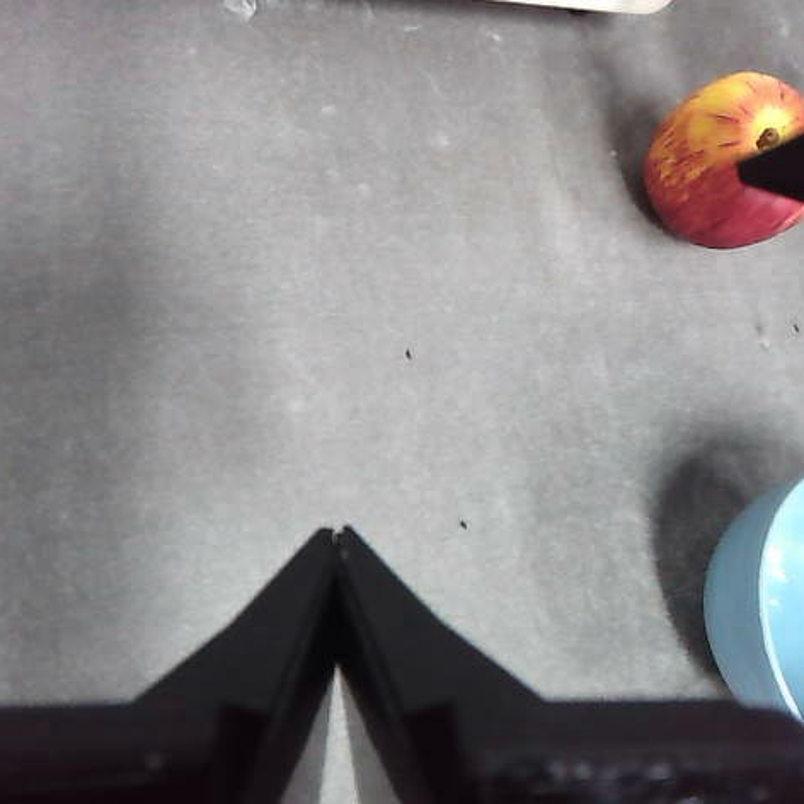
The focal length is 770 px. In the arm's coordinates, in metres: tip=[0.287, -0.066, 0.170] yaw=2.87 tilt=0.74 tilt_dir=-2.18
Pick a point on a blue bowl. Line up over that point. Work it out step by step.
Blue bowl: pixel (786, 590)
Where the gripper would land: (204, 628)
Gap right in the picture ≈ 0.253 m
Gap up in the picture ≈ 0.017 m
Picture right, in the arm's axes = (cos(yaw), sin(yaw)) = (cos(2.87), sin(2.87)) = (-0.963, 0.268)
Picture up, in the arm's axes = (-sin(yaw), cos(yaw)) = (-0.268, -0.963)
Move = gap right × picture right + gap up × picture up = 0.253 × (-0.963, 0.268) + 0.017 × (-0.268, -0.963) = (-0.248, 0.051) m
Goal = tip + move = (0.287, -0.066) + (-0.248, 0.051) = (0.039, -0.015) m
Distance to move = √((-0.248)² + 0.051²) = 0.253 m
Lined up to begin with (within 0.02 m)? 0.253 ≥ 0.02, so no
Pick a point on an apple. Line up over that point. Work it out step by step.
Apple: pixel (748, 113)
Where the gripper would land: (204, 628)
Gap right in the picture ≈ 0.213 m
Gap up in the picture ≈ 0.210 m
Picture right, in the arm's axes = (cos(yaw), sin(yaw)) = (cos(2.87), sin(2.87)) = (-0.963, 0.268)
Picture up, in the arm's axes = (-sin(yaw), cos(yaw)) = (-0.268, -0.963)
Move = gap right × picture right + gap up × picture up = 0.213 × (-0.963, 0.268) + 0.210 × (-0.268, -0.963) = (-0.261, -0.145) m
Goal = tip + move = (0.287, -0.066) + (-0.261, -0.145) = (0.026, -0.211) m
Distance to move = √((-0.261)² + (-0.145)²) = 0.299 m
Lined up to begin with (within 0.02 m)? 0.299 ≥ 0.02, so no
